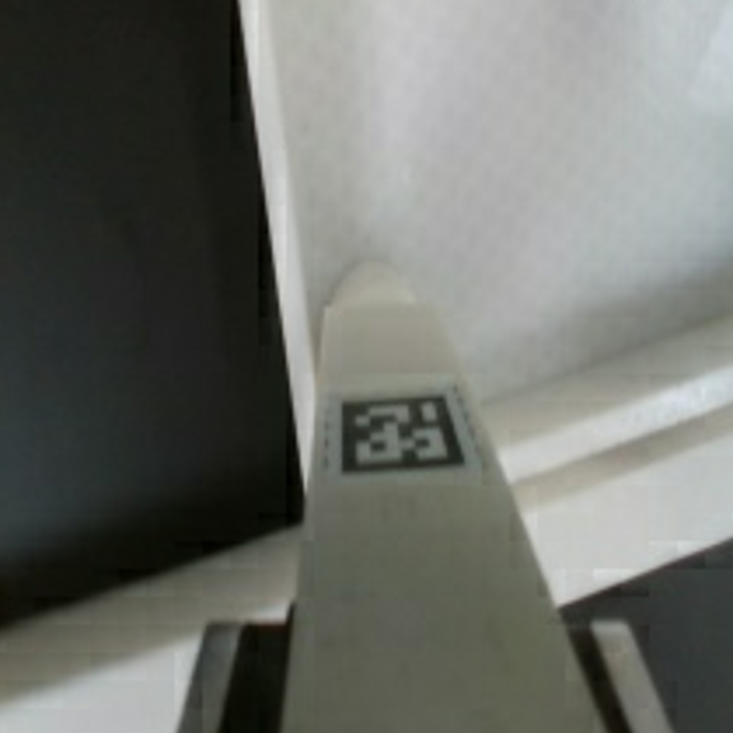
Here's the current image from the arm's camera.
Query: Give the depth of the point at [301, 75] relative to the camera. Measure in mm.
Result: 168 mm
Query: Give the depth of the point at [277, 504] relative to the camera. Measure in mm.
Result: 191 mm
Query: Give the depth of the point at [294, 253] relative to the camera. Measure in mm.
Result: 161 mm
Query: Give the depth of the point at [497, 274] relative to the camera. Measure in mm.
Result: 182 mm
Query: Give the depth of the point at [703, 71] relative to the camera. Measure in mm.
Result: 179 mm
